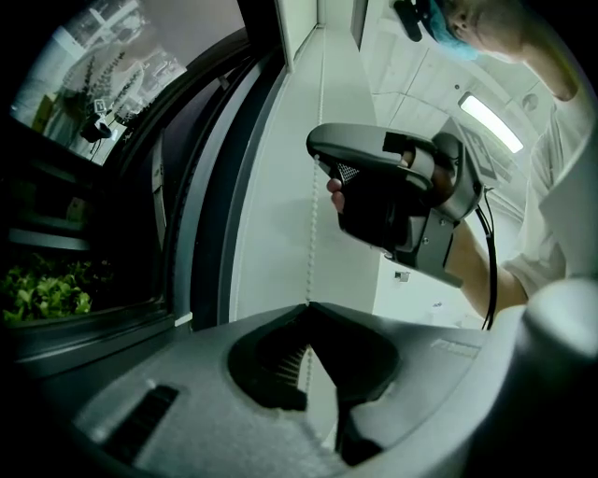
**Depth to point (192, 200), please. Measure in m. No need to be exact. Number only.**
0.16

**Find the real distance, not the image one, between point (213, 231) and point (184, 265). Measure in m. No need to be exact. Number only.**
0.06

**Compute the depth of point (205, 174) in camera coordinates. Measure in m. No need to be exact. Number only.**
0.17

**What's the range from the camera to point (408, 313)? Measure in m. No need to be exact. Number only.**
1.50

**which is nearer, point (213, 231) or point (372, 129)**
point (372, 129)

